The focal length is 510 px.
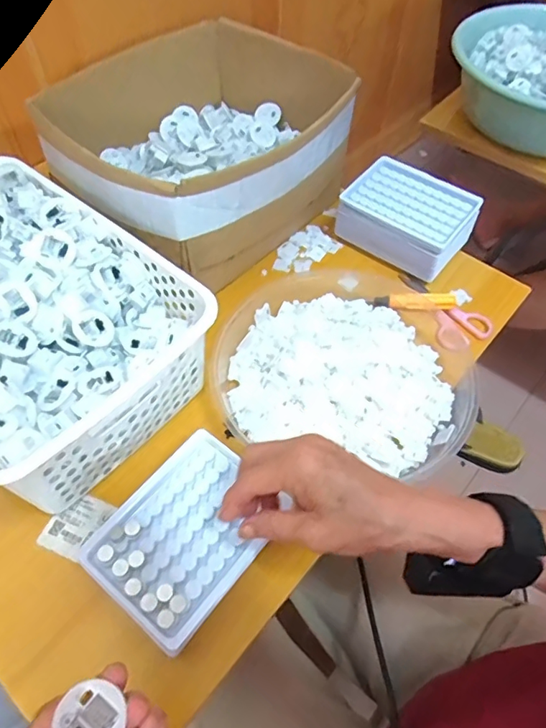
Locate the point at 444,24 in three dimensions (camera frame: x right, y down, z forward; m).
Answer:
(0.393, -0.780, 1.175)

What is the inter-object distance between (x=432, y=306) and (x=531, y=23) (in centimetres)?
49.8

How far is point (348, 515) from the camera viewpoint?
0.30m

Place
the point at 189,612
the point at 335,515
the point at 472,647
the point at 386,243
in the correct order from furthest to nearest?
the point at 386,243 > the point at 472,647 > the point at 189,612 > the point at 335,515

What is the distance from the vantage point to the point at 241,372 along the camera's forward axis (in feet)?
1.59

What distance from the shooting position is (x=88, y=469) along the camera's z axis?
1.268ft

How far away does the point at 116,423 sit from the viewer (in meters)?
0.38

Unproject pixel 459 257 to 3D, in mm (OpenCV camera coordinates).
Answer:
(225, -129, 618)

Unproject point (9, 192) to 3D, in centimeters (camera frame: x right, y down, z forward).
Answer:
(-23.5, -15.3, 45.7)

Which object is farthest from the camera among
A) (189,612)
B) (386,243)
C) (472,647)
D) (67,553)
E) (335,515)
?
(386,243)

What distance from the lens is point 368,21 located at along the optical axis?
113.7cm

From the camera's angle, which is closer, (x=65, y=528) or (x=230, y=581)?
(x=230, y=581)

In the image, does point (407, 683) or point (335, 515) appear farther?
point (407, 683)

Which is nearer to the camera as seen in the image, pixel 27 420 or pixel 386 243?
pixel 27 420

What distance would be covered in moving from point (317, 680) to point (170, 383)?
0.949 feet

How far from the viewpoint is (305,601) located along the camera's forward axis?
19.68 inches

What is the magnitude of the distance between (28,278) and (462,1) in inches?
46.17

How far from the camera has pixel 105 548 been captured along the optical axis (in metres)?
0.36

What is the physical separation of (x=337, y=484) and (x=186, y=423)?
0.681ft

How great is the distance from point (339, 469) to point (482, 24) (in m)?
0.72

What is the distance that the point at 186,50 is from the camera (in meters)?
0.61

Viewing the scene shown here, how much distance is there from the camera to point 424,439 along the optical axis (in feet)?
1.48

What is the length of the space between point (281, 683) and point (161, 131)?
587mm
